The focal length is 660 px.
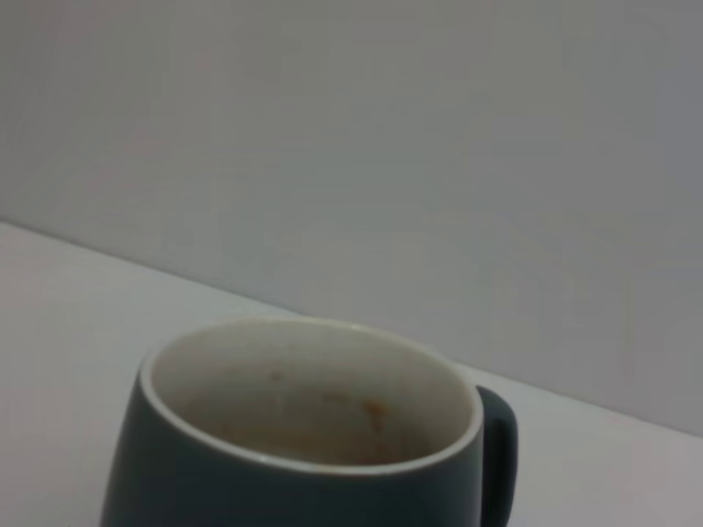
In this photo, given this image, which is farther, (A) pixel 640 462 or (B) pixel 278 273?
(B) pixel 278 273

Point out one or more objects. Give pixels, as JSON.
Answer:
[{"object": "grey cup", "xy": [298, 440]}]

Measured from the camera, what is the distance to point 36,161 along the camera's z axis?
539 mm

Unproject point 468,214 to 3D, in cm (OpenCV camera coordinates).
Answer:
(6.5, -3.0, 39.4)

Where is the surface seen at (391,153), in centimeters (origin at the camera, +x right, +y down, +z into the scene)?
(2.0, -6.8, 40.5)

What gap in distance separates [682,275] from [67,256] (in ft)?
1.38

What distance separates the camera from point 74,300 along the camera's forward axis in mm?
429

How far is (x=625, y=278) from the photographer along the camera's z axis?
367 millimetres

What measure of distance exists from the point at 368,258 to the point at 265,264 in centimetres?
8.1

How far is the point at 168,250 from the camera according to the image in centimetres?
50.3

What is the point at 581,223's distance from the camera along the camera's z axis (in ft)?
1.21

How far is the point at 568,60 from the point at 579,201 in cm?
7.4

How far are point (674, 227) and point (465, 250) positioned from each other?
0.11 metres

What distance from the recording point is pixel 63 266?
1.597ft

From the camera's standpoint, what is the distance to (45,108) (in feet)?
1.71

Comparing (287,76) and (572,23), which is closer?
(572,23)

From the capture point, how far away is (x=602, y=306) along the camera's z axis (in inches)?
14.81
